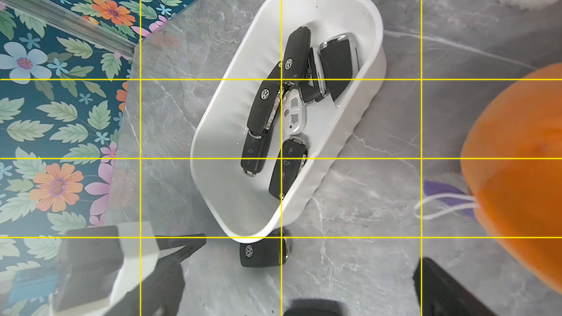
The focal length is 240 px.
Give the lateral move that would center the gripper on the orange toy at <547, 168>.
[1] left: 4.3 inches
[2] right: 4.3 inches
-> 2
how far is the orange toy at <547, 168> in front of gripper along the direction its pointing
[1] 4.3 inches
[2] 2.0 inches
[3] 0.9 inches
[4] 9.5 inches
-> 3
